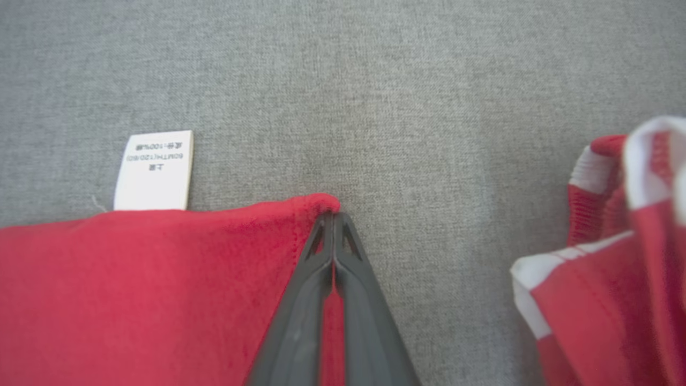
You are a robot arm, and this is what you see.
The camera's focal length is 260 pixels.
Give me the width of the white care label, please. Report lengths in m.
0.028
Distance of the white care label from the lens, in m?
0.098
